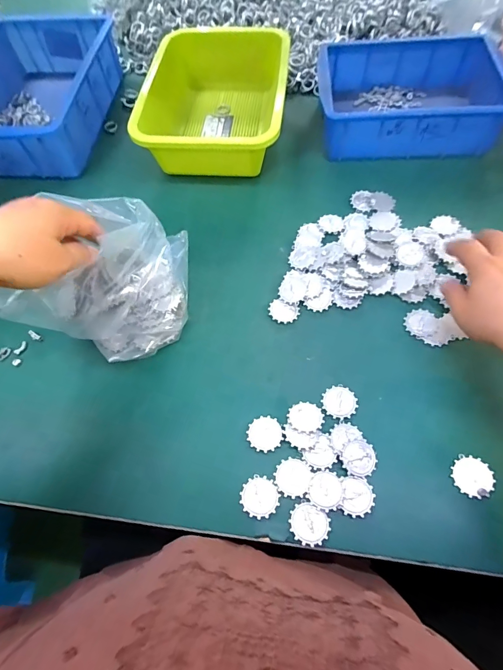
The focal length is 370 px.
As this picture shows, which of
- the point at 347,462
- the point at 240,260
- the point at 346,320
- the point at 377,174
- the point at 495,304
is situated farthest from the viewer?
the point at 377,174

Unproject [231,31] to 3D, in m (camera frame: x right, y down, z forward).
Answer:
(-0.031, -0.464, 0.565)

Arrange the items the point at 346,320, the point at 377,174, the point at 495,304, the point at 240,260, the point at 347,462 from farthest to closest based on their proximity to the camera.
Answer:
the point at 377,174, the point at 240,260, the point at 346,320, the point at 347,462, the point at 495,304

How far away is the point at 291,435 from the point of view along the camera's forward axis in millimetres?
348

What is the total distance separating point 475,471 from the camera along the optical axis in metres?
0.328

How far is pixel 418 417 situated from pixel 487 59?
1.648 ft

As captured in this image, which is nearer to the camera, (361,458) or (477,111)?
(361,458)

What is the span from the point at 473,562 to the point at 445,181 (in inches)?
17.38

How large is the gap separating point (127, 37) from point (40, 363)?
25.36 inches

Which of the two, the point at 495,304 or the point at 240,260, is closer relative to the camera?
the point at 495,304

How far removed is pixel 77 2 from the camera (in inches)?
32.36

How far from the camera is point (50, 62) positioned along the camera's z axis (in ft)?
2.135

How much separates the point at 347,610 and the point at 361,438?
0.495 feet

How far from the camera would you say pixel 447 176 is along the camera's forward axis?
1.636 feet

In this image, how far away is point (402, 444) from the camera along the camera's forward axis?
34.6cm

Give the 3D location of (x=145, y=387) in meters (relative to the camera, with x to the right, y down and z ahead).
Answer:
(-0.112, 0.055, 0.389)

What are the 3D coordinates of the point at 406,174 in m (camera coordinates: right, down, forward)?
(0.211, -0.218, 0.505)

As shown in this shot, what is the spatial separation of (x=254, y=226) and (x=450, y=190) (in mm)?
263

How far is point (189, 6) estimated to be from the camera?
62.1 cm

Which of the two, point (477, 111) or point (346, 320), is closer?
point (346, 320)

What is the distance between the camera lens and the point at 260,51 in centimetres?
57.5

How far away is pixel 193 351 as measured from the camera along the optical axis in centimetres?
40.3

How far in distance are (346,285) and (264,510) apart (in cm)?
24.8
